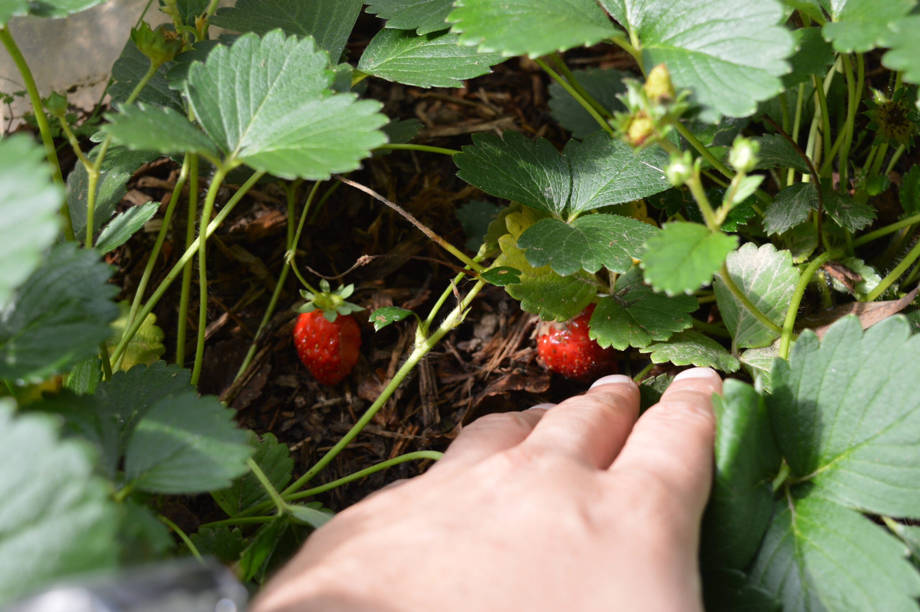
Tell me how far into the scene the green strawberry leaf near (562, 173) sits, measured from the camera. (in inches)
10

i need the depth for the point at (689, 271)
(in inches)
7

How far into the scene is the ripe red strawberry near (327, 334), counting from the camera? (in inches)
11

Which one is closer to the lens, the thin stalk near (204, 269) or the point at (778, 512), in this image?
point at (778, 512)

